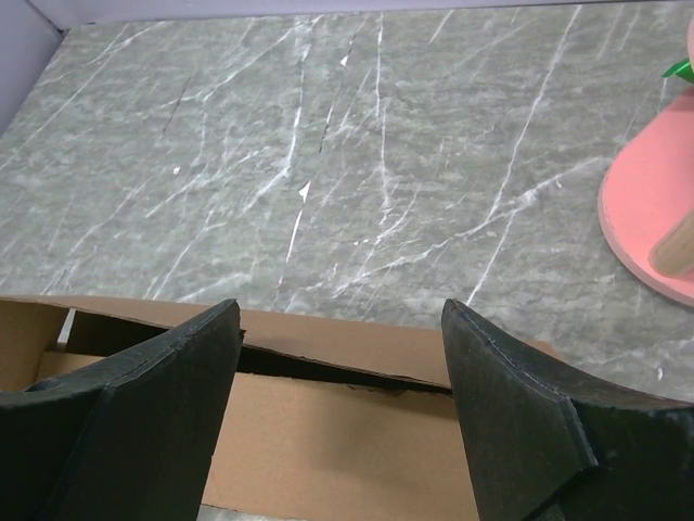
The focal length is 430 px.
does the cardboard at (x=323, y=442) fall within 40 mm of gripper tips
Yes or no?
no

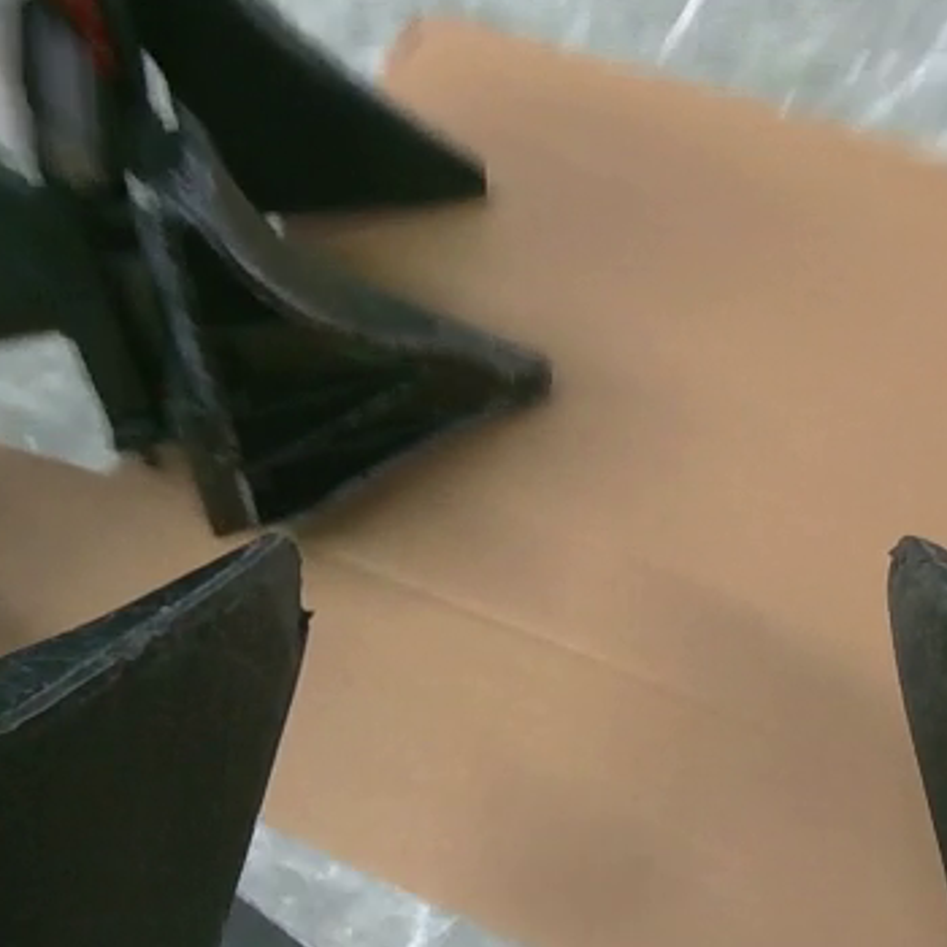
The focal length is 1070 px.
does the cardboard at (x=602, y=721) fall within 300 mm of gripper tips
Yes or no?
yes

